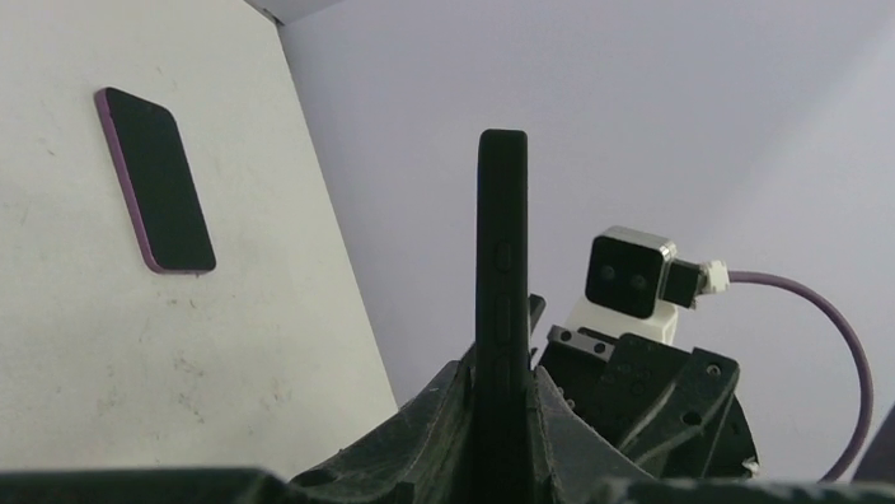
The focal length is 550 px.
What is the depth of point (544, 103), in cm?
78.0
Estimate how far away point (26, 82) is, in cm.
35.9
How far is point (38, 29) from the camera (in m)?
0.381
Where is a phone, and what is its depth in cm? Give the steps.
Position in the image: (137, 121)
Edges: (130, 94), (184, 273)
Size in the image = √((184 - 130)² + (273 - 94)²) = 187 px
Physical size ≈ 14.9 cm
Distance from the camera = focal length × physical size / size in the image = 550 × 14.9 / 187 = 43.8 cm
